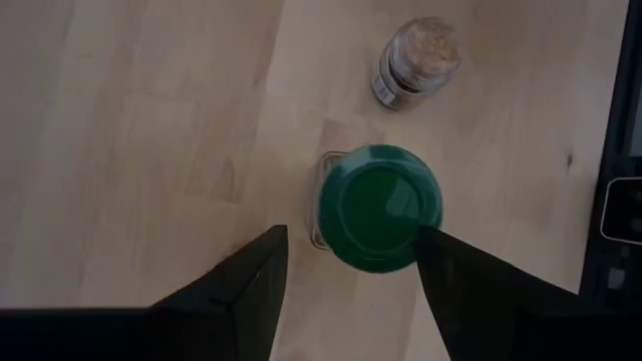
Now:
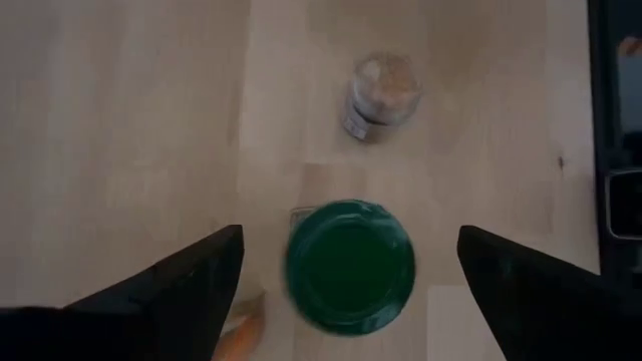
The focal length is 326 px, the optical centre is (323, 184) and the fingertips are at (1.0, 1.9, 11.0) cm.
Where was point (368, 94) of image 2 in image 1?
[408, 56]
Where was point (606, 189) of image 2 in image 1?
[606, 192]
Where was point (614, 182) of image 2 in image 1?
[614, 186]
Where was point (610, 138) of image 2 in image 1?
[619, 146]
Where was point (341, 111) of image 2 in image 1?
[372, 73]
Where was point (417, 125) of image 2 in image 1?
[443, 100]
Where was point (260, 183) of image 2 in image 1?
[280, 130]
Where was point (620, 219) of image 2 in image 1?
[612, 222]
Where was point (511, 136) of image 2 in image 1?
[528, 127]
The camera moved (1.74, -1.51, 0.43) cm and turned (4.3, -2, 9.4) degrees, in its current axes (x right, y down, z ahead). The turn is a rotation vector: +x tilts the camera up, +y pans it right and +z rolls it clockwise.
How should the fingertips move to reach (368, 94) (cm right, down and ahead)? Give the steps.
In image 1: (408, 56)
Lens distortion: small
With the camera's turn undone = (408, 56) rotated by (-4.3, 2, -9.4) degrees = (398, 70)
Shift in x = 398 - 368 = 30 px
Pixels from centre = 398 - 323 = 75 px
Depth = (focal length · move right - pixels from centre · move ahead) / shift = (326 · 1.74 - 75 · 0.43) / 30 = (567.24 - 32.25) / 30 = 534.99 / 30 = 17.8 cm
Right of the camera = (x - centre x) · depth / focal length = (368 - 323) · 17.8 / 326 = 2.5 cm
Down from the camera = (y - centre y) · depth / focal length = (94 - 184) · 17.8 / 326 = -4.9 cm
From the fingertips = (right, down, depth) - fingertips = (2.5, -4.9, 17.8) - (1.0, 1.9, 11.0) = (1.5, -6.8, 6.8) cm
Is that point where the fingertips would close? no
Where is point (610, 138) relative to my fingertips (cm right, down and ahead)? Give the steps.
In image 1: (619, 146)
Lens distortion: small
With the camera's turn undone = (619, 146) rotated by (-4.3, 2, -9.4) degrees = (628, 120)
Shift in x = 628 - 610 = 18 px
Pixels from centre = 628 - 323 = 305 px
Depth = (focal length · move right - pixels from centre · move ahead) / shift = (326 · 1.74 - 305 · 0.43) / 18 = (567.24 - 131.15) / 18 = 436.09 / 18 = 24.2 cm
Right of the camera ≈ 21.6 cm
Down from the camera ≈ -3.4 cm
From the fingertips = (right, down, depth) - fingertips = (21.6, -3.4, 24.2) - (1.0, 1.9, 11.0) = (20.6, -5.3, 13.2) cm
Is that point where the fingertips would close? no
